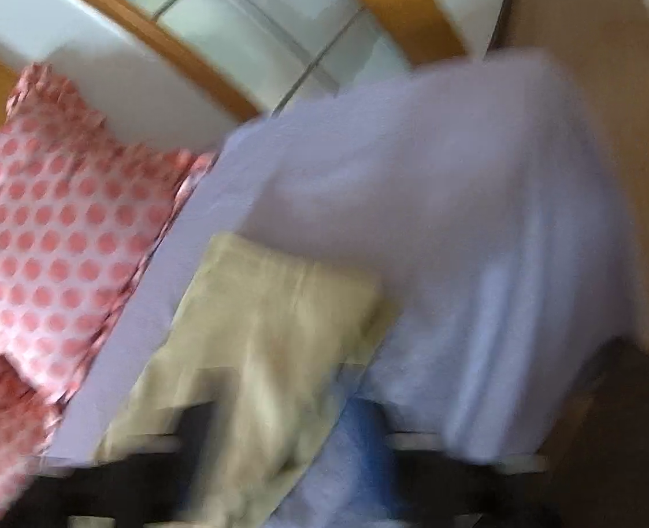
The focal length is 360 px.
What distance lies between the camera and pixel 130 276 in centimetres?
43.4

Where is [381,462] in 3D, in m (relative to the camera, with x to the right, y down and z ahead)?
(0.014, 0.045, 0.072)

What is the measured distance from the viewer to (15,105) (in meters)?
0.394

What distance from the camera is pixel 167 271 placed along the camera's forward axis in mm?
373

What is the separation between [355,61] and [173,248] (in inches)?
47.77

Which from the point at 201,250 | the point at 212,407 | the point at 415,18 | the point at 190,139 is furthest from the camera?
the point at 415,18

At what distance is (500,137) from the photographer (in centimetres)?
16.4

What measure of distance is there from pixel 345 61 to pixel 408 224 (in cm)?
131.3

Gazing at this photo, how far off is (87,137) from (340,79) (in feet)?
3.420

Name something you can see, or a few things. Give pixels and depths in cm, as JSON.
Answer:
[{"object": "sheet", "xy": [486, 257], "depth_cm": 14.0}]

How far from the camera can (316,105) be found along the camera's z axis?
1.220ft

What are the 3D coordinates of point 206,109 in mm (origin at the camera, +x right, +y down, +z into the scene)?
(-238, -330, 665)

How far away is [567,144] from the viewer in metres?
0.136

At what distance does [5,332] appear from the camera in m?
0.354

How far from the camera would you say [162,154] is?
1.706ft

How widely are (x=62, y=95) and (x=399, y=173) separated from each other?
2.026ft

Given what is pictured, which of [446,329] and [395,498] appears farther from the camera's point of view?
[446,329]
